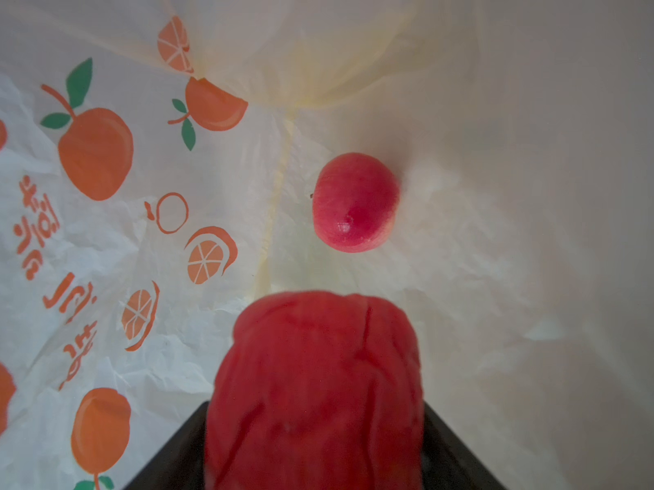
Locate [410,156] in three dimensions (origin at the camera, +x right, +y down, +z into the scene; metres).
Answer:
(0.055, -0.054, 0.188)

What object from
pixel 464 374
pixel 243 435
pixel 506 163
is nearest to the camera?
pixel 243 435

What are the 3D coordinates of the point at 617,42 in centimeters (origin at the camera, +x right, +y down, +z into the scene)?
(11.1, -7.3, 11.6)

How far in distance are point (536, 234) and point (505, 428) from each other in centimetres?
11.5

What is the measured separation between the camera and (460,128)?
163 millimetres

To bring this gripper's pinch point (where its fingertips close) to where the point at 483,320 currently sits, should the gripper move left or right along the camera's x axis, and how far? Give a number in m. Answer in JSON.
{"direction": "right", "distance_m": 0.101}

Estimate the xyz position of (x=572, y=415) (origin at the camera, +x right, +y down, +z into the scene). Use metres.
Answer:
(0.127, 0.083, 0.145)

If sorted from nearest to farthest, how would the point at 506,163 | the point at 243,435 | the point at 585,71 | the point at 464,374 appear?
the point at 243,435, the point at 585,71, the point at 506,163, the point at 464,374

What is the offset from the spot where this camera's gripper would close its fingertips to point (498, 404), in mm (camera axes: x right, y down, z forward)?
(112, 38, 81)

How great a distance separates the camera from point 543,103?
134 mm

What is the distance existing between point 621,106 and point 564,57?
2.9 cm

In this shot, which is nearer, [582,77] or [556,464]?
[582,77]

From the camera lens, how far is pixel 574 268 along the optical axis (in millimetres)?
136

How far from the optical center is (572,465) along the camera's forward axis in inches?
5.81

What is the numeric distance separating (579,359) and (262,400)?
0.518ft

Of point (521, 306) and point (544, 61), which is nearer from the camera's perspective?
point (544, 61)

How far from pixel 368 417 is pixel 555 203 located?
0.133 metres

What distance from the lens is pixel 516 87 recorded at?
0.462ft

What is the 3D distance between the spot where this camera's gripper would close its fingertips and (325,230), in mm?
104

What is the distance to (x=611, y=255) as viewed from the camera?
0.413ft

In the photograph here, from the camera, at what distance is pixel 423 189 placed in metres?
0.186

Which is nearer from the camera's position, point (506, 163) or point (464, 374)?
point (506, 163)

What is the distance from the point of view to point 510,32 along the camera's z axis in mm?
140

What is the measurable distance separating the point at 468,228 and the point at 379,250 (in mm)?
70

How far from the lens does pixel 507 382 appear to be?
0.166 meters

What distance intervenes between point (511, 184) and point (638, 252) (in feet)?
0.177

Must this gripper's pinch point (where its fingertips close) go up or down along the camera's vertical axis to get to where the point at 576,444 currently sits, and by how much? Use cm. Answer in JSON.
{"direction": "down", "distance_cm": 4.2}
